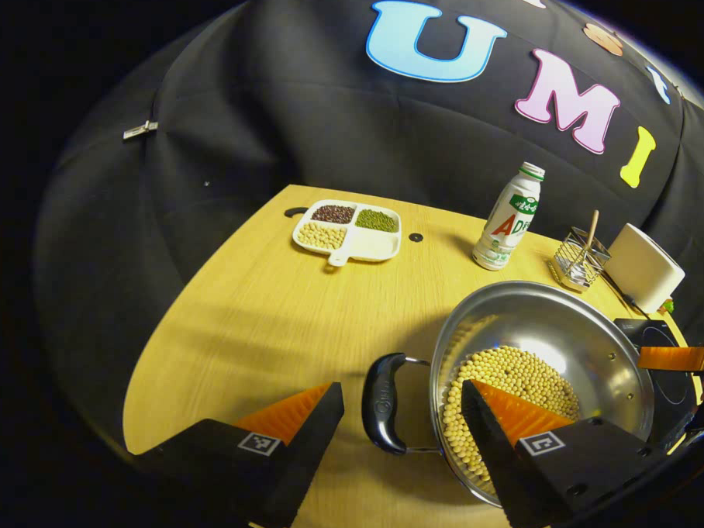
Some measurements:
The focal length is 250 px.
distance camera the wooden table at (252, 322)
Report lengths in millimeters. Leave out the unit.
241

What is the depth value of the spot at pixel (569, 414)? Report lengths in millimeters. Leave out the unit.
142

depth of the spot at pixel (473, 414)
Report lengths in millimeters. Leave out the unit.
99

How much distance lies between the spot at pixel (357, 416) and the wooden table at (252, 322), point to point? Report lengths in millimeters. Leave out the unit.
147

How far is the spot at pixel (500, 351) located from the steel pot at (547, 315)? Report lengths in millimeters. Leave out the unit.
80

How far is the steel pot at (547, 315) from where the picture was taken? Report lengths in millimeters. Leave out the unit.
219

